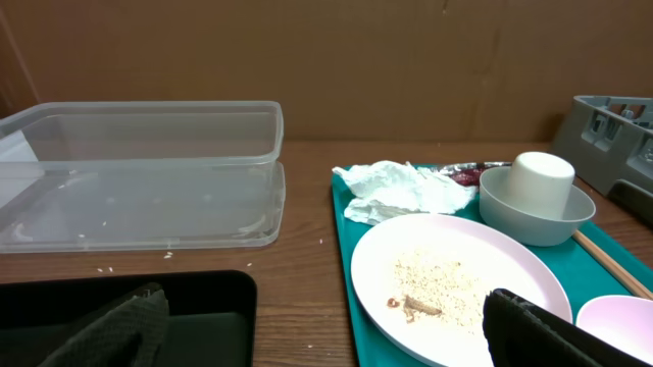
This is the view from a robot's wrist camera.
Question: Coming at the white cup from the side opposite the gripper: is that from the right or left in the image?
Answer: right

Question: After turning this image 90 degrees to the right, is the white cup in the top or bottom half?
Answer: bottom

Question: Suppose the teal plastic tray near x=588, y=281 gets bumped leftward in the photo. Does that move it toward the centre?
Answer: yes

